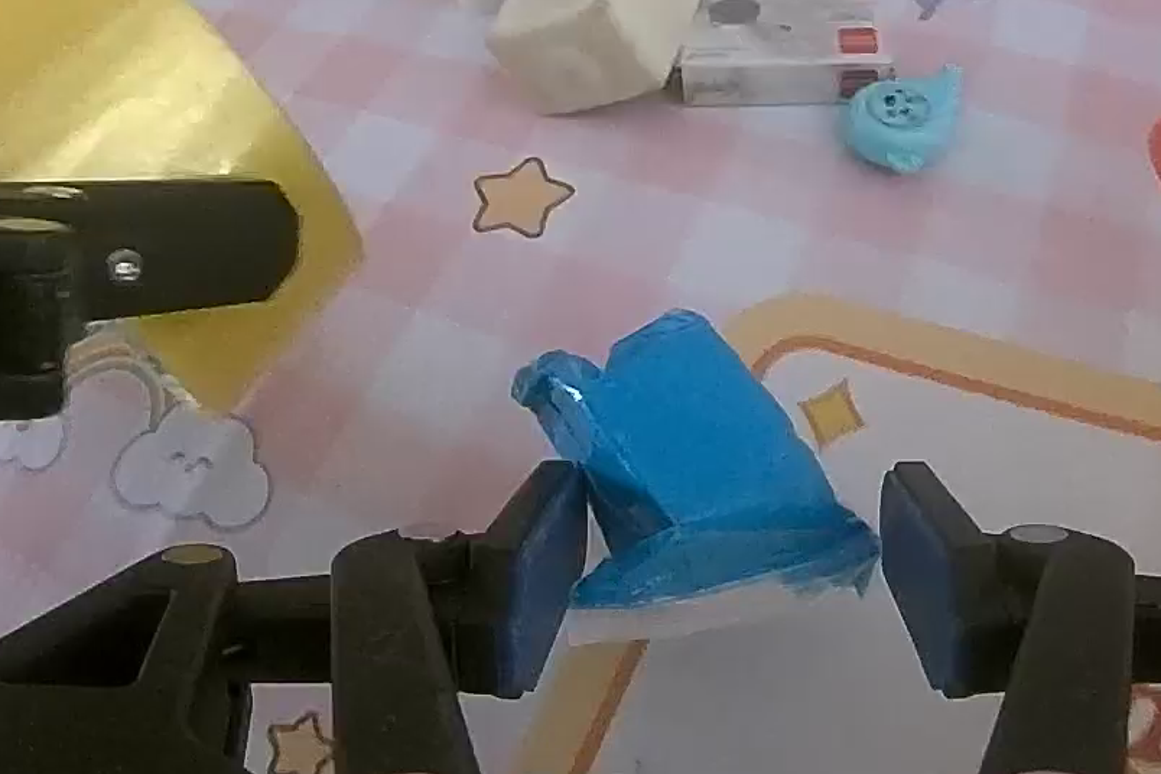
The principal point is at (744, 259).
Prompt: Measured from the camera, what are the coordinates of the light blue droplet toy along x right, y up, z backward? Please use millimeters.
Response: (43, 27, -263)

